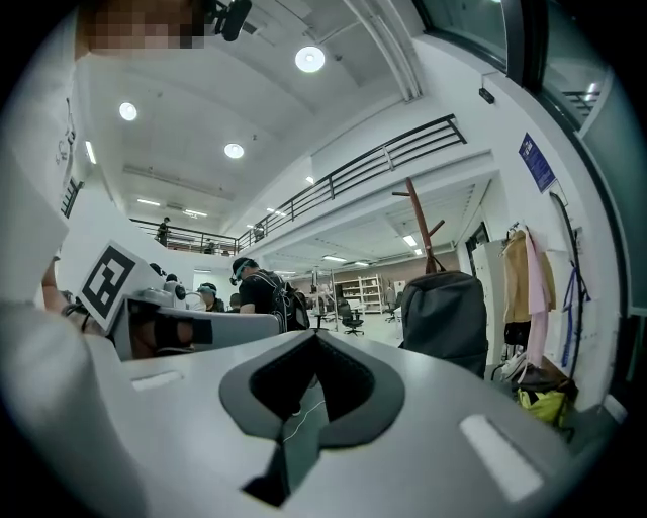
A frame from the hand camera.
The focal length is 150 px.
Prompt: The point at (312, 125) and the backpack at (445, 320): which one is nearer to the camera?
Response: the backpack at (445, 320)

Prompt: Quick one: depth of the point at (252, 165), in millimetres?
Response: 4697 millimetres

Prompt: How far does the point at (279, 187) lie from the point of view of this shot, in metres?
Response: 5.055 metres

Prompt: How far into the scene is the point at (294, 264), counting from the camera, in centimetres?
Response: 522.1 centimetres

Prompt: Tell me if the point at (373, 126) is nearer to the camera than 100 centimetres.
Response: nope

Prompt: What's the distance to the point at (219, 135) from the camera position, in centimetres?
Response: 342.4 centimetres

